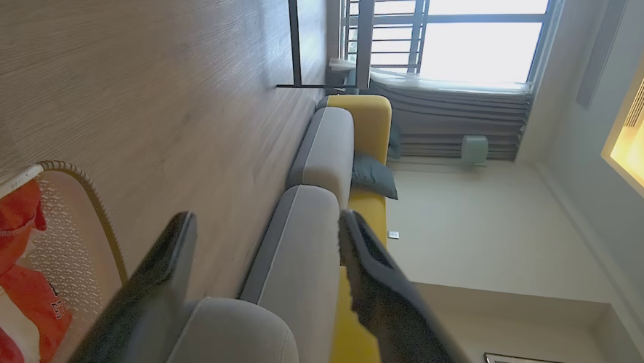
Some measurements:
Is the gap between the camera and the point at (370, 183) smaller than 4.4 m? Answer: yes
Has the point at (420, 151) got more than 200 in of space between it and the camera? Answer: no
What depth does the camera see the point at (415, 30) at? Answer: 3434 mm
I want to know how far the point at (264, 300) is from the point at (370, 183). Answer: 1659 mm
